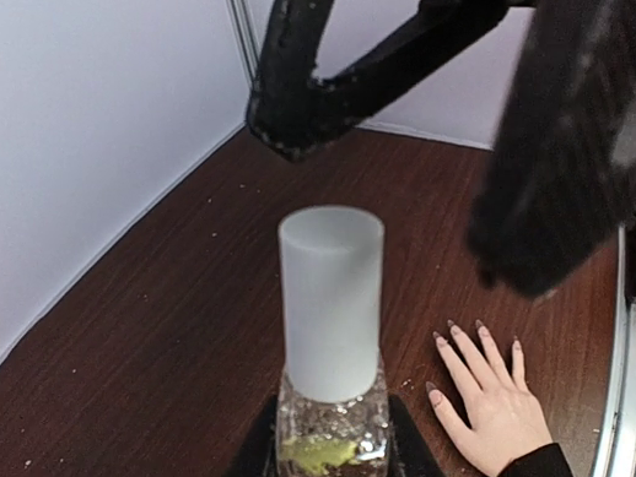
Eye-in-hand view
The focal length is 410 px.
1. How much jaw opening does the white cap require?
1.5 centimeters.
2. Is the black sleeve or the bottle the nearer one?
The bottle.
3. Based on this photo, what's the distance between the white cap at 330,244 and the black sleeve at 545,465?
33.4 centimeters.
